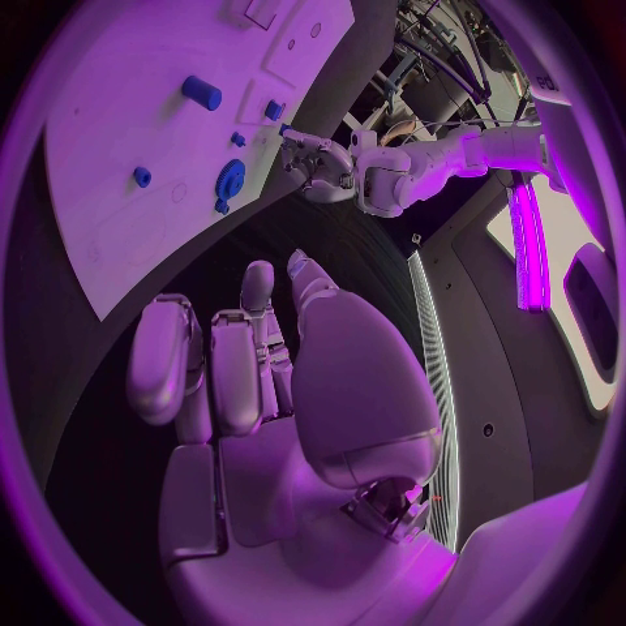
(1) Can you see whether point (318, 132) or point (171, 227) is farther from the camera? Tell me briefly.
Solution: The more distant is point (318, 132).
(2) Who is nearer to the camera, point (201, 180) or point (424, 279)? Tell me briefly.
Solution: Point (201, 180) is nearer the lens.
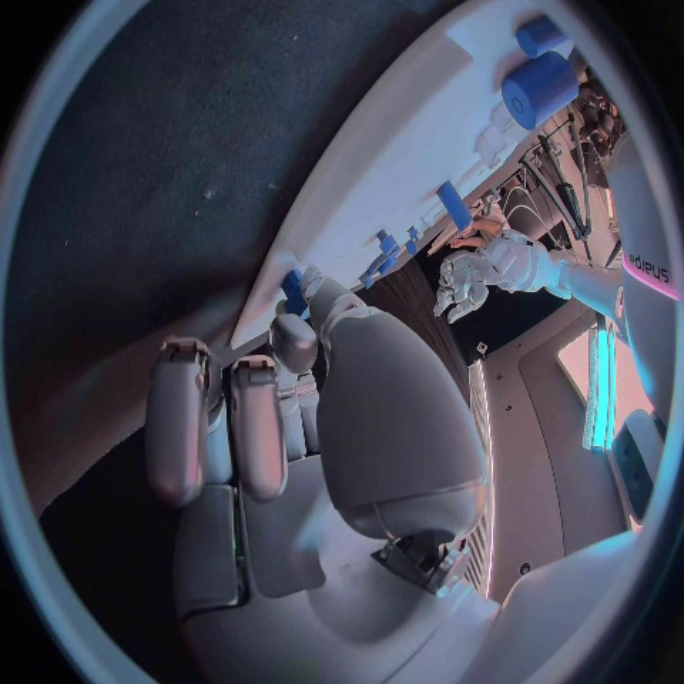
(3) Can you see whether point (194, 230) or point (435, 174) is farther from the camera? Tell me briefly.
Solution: The more distant is point (435, 174).
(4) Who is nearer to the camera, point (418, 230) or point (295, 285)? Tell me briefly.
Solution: Point (295, 285) is nearer the lens.
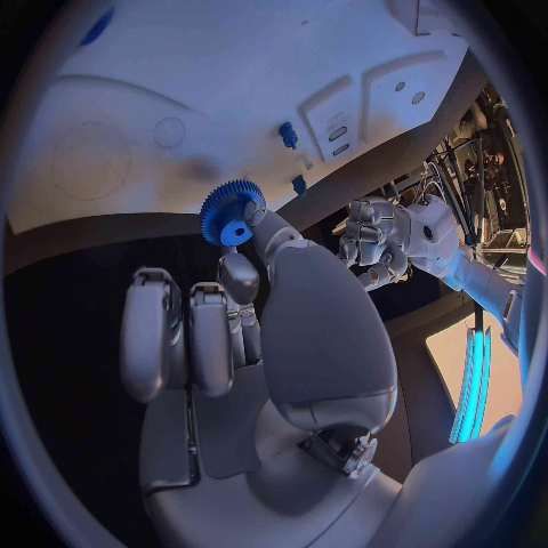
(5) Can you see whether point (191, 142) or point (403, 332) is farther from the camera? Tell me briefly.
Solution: The more distant is point (403, 332).
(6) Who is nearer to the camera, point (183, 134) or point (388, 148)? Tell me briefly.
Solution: Point (183, 134) is nearer the lens.
